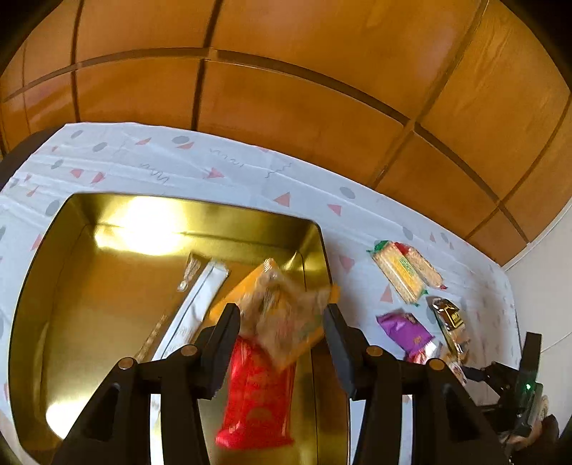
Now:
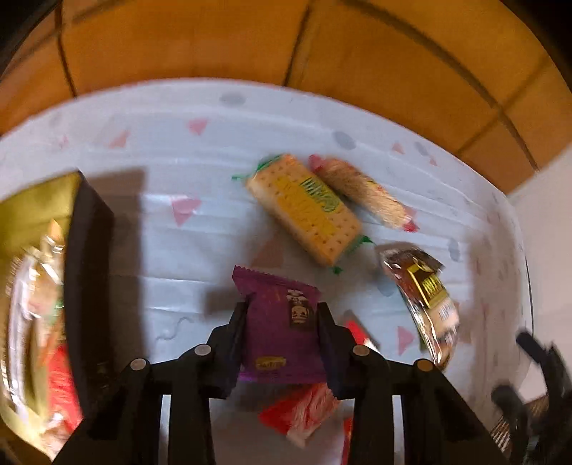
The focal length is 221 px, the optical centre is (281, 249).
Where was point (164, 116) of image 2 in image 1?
[310, 192]
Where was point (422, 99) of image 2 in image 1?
[448, 201]
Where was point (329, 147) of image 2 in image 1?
[402, 238]
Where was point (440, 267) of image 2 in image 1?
[458, 310]
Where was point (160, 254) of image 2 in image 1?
hidden
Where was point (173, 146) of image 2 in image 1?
[327, 220]
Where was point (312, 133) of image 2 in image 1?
[393, 227]
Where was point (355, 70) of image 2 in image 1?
[413, 180]
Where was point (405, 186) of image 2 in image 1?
[437, 264]
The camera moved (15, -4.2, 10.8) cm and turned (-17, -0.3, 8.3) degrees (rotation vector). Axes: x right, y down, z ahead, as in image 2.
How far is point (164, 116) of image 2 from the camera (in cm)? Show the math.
Same point in image 1: (310, 192)
Lens distortion: too large to triangulate
Estimated depth ≈ 17.8 cm
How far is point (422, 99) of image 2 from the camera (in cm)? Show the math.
Same point in image 1: (448, 201)
Lens distortion: too large to triangulate
Estimated depth ≈ 24.6 cm
